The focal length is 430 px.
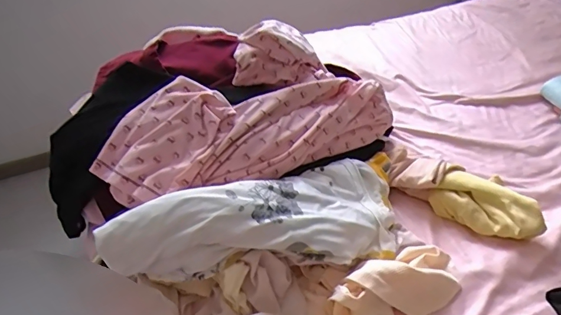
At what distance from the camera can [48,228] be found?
143.8 centimetres

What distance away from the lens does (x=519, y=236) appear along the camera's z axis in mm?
628

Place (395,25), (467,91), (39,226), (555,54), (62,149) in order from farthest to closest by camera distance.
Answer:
(39,226), (395,25), (555,54), (467,91), (62,149)

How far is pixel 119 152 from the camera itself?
66.6 cm

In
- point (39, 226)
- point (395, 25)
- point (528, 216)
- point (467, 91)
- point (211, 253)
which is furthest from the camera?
point (39, 226)

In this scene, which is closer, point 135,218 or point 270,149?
point 135,218

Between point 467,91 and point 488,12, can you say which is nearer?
point 467,91

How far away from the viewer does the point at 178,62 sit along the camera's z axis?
0.748 meters

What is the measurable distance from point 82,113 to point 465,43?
98.1 centimetres

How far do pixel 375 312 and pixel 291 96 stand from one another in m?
0.353

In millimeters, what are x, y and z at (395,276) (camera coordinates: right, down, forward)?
(151, 157, 561)

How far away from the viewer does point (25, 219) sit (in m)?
1.409

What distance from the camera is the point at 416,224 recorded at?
0.700 meters

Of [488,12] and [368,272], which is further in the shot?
[488,12]

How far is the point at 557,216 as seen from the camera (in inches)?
27.11

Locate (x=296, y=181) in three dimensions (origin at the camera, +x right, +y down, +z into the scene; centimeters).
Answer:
(2.5, 3.7, 65.3)

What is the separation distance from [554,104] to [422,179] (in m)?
0.432

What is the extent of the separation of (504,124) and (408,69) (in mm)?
256

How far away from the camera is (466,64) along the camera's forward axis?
42.75 inches

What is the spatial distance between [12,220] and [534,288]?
4.806 feet

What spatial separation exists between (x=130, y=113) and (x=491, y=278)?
1.920 feet

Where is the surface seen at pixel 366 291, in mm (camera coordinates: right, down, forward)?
(112, 174, 558)

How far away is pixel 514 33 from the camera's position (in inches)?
46.76
